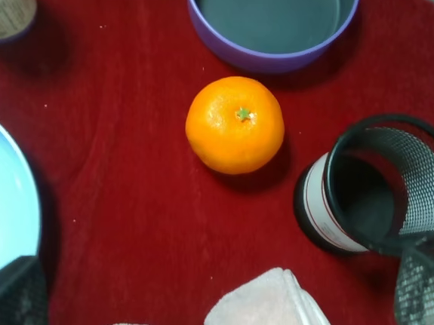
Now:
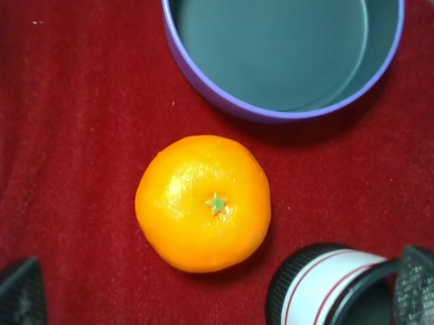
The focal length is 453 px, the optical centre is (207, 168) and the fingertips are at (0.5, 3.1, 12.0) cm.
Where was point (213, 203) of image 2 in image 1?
[240, 112]
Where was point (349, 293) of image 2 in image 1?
[340, 140]
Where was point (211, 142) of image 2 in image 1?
[233, 79]
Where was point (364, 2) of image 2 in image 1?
out of view
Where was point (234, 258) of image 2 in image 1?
[262, 156]
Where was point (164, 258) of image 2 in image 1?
[210, 164]
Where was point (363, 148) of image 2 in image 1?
[351, 84]
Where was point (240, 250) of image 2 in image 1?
[265, 148]
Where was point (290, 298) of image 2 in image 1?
[307, 180]
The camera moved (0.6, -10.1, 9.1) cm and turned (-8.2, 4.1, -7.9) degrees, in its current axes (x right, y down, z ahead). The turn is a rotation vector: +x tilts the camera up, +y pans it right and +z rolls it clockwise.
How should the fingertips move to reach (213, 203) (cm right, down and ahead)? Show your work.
In image 1: (240, 112)
Lens distortion: small
With the camera's turn undone = (240, 112) rotated by (8.2, -4.1, 7.9) degrees = (220, 48)
Disparity in y = 48 − 203 = -155 px
Pixels from centre = 48 − 168 = -120 px
Depth = (focal length × move down − pixels from centre × move ahead) ÷ disparity = (453 × (-10.1) − (-120) × 9.1) ÷ (-155) = (-4575.3 − (-1092)) ÷ (-155) = -3483.3 ÷ (-155) = 22.5 cm
Right of the camera = (x − centre x) × depth ÷ focal length = (213 − 207) × 22.5 ÷ 453 = 0.3 cm
Down from the camera = (y − centre y) × depth ÷ focal length = (203 − 168) × 22.5 ÷ 453 = 1.7 cm
Offset = (right, down, depth) − fingertips = (0.3, 1.7, 22.5) − (0.5, 3.1, 12.0) = (-0.2, -1.4, 10.5) cm
Between the fingers? no
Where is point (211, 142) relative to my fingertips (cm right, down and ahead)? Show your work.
In image 1: (233, 79)
Lens distortion: small
With the camera's turn undone = (233, 79) rotated by (8.2, -4.1, 7.9) degrees = (218, 12)
Disparity in y = 12 − 142 = -130 px
Pixels from centre = 12 − 168 = -156 px
Depth = (focal length × move down − pixels from centre × move ahead) ÷ disparity = (453 × (-10.1) − (-156) × 9.1) ÷ (-130) = (-4575.3 − (-1419.6)) ÷ (-130) = -3155.7 ÷ (-130) = 24.3 cm
Right of the camera = (x − centre x) × depth ÷ focal length = (211 − 207) × 24.3 ÷ 453 = 0.2 cm
Down from the camera = (y − centre y) × depth ÷ focal length = (142 − 168) × 24.3 ÷ 453 = -1.4 cm
Offset = (right, down, depth) − fingertips = (0.2, -1.4, 24.3) − (0.5, 3.1, 12.0) = (-0.3, -4.5, 12.3) cm
Between the fingers? no
